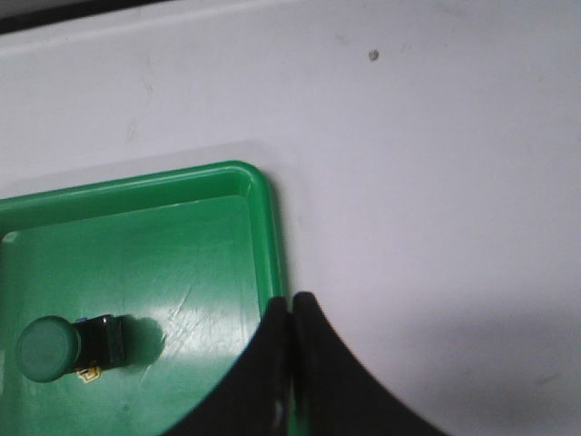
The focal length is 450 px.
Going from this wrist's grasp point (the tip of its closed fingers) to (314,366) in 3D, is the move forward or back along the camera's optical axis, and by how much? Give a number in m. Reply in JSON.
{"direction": "back", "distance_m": 0.037}

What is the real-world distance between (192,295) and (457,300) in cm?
19.9

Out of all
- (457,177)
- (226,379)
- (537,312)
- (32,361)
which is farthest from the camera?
(457,177)

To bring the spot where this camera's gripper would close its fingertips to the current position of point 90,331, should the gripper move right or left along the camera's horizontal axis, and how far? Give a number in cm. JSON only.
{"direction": "left", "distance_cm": 13.8}

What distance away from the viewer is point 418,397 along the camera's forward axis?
31.6 centimetres

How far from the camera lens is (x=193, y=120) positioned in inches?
15.33

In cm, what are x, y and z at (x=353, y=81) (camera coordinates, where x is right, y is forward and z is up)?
(5.7, 38.6, 10.9)

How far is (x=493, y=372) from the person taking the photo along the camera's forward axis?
1.034ft

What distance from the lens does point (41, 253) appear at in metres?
0.371

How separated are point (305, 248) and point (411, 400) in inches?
5.15

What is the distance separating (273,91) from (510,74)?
197mm

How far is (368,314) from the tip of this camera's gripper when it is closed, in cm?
23.0

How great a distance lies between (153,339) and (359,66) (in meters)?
0.280

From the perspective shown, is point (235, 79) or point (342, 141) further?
point (235, 79)

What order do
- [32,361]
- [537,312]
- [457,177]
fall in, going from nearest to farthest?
[32,361]
[537,312]
[457,177]

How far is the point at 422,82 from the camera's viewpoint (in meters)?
0.379

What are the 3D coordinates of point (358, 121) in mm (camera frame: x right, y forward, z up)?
(59, 376, 72)

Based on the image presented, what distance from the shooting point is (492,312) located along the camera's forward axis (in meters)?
0.326

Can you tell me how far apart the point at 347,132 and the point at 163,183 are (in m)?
0.155

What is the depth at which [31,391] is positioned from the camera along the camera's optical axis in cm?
34.1

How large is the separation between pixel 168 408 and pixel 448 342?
0.208 m

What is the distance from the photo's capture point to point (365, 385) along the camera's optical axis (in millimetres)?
73

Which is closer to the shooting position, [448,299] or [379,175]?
[448,299]

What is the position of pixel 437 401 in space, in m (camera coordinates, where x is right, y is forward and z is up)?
(0.104, 0.314, -0.135)

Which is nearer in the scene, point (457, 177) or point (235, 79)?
point (457, 177)

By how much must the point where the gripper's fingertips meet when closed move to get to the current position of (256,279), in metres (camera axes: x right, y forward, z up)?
(-0.027, 0.232, -0.024)

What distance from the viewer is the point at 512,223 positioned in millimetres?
341
